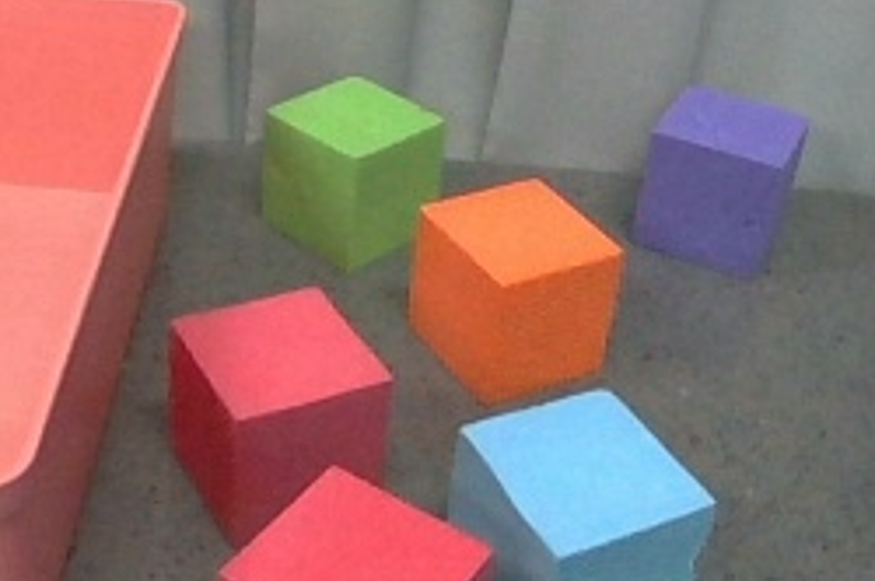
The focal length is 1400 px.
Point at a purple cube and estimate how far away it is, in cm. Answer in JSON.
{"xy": [722, 152], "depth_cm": 63.3}
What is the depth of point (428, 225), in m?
0.568
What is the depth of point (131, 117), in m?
0.666
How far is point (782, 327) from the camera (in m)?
0.623
